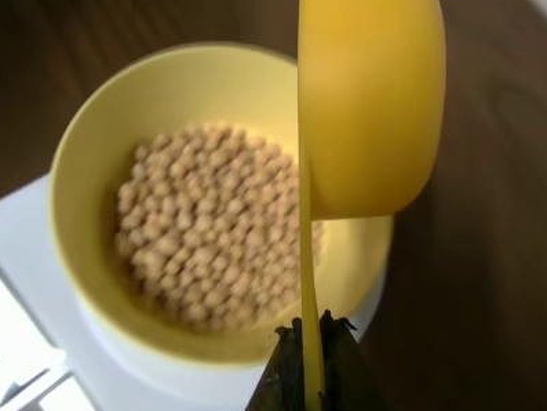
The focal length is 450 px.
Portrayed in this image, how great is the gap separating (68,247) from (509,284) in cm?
24.8

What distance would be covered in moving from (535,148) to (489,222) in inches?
3.07

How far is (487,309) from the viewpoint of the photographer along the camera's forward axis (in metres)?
0.260

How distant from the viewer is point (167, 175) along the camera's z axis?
188 mm

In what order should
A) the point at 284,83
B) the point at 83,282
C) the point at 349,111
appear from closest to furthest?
the point at 349,111 < the point at 83,282 < the point at 284,83

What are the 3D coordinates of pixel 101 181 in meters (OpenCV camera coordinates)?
(-0.064, -0.009, 0.172)

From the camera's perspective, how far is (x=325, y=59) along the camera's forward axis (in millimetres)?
93

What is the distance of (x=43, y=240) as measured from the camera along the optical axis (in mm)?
199

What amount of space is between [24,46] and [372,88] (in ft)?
0.755

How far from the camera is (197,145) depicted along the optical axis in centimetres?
19.9

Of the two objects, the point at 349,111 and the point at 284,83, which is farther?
the point at 284,83

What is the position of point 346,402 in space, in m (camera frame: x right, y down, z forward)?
(0.010, 0.028, 0.063)

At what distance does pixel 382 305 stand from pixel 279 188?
9.8cm

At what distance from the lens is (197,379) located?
7.17 inches

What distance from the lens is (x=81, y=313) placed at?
0.633 feet

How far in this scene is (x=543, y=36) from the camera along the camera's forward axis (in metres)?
0.352

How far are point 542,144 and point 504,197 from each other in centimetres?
6.2

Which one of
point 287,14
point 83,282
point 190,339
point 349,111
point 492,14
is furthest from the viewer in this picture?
point 492,14

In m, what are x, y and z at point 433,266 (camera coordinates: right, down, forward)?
(0.096, 0.037, 0.261)

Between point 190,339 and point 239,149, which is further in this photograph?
point 239,149

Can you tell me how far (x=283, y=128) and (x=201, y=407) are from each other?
0.404 ft

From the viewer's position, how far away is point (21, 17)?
0.841ft

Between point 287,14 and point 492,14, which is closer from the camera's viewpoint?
point 287,14
